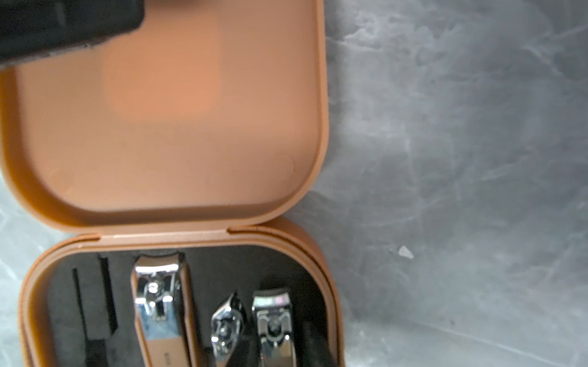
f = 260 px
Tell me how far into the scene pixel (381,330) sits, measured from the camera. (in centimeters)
It's about 10.9 cm away.

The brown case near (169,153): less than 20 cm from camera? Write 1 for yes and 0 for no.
1

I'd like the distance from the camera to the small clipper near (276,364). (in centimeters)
About 8.7 cm from the camera.

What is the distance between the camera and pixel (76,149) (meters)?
0.085 m or so.

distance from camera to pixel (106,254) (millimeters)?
It's 89 mm away.

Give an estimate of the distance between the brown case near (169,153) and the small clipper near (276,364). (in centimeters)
Estimated: 7.6 cm.

